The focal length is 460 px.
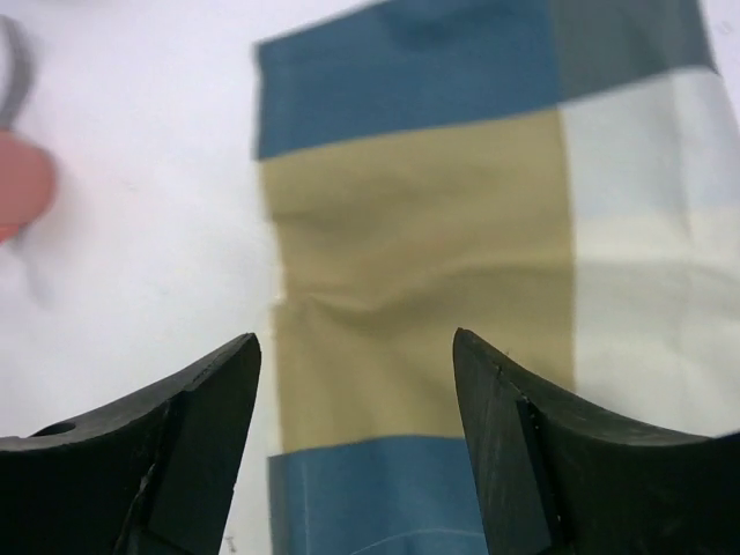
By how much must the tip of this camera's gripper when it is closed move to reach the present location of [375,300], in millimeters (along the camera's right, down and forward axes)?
(7, -8, 124)

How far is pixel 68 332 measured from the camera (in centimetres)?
35.1

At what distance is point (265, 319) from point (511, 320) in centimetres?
15.7

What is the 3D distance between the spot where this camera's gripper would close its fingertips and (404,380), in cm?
13.8

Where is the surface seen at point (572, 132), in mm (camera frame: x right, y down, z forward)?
(109, -81, 247)

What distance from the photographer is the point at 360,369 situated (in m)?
0.286

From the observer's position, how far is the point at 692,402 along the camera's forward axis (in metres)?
0.237

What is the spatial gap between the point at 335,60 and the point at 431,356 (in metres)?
0.190

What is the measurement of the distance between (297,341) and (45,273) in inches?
8.70

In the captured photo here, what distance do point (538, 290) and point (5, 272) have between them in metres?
0.407

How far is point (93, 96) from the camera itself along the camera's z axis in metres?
0.338

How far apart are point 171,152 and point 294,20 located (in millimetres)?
123

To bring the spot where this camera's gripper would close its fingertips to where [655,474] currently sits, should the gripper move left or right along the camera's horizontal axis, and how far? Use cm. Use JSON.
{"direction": "right", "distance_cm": 3.4}

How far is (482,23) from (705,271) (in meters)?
0.179

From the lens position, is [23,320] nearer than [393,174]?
No

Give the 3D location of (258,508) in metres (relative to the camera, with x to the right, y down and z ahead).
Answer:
(-0.078, 0.155, 0.310)

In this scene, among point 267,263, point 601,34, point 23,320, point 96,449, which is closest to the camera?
point 96,449

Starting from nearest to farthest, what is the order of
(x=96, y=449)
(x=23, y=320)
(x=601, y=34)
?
(x=96, y=449) → (x=601, y=34) → (x=23, y=320)

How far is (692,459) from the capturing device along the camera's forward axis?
0.042m

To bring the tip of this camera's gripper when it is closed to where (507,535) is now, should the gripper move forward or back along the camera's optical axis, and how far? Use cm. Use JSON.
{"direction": "back", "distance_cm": 5.8}

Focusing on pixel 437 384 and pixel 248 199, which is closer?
pixel 437 384

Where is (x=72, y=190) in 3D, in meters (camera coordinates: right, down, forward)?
(-0.229, -0.069, 0.345)

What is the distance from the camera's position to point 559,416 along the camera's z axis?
0.078 meters

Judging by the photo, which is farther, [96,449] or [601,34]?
[601,34]

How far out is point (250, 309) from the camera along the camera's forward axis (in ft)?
1.007

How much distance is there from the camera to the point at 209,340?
316 mm

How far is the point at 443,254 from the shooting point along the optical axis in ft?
0.866
